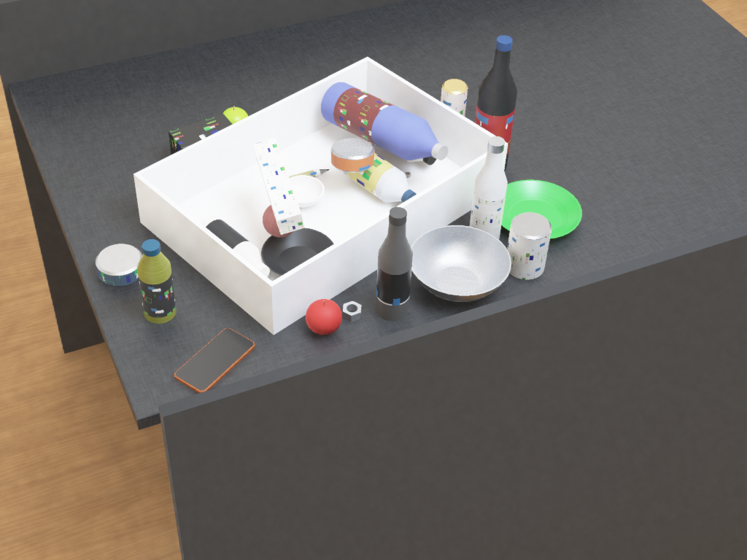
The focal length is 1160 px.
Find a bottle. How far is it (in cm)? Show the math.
Location: (384, 181)
Opposite edges: (372, 193), (392, 164)
Apparent size = √((392 - 372)² + (193 - 164)²) = 35 px
Real size ≈ 6.9 cm
Distance from the camera = focal length × real size / apparent size = 1160 × 6.9 / 35 = 228.7 cm
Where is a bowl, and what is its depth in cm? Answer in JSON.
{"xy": [459, 262], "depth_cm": 218.0}
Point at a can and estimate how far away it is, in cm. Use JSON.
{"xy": [118, 265], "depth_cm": 210.4}
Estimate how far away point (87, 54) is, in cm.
259.1
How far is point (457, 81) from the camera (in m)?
2.38
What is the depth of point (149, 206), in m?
2.17
